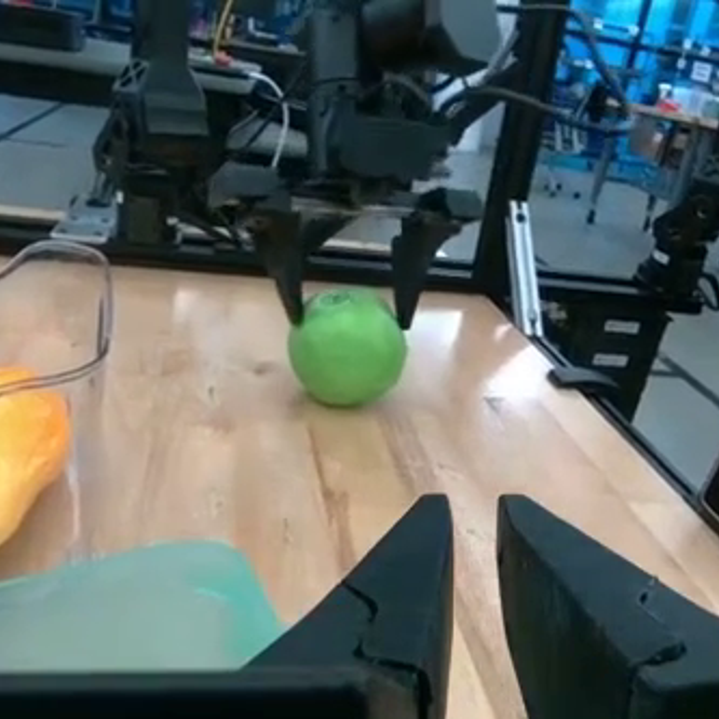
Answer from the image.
**For my lab report, what is the width of the apple, in millimetres? Tell me briefly.**
About 79 mm.

**Range to the apple, in millimetres? Tell me briefly.**
Somewhere near 455 mm.

